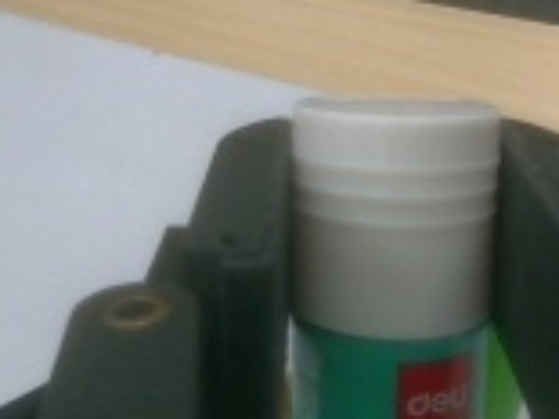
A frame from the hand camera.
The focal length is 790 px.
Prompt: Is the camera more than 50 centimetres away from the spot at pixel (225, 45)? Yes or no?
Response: No

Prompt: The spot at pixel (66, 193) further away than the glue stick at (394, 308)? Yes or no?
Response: Yes

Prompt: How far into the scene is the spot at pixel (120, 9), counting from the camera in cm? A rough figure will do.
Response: 43

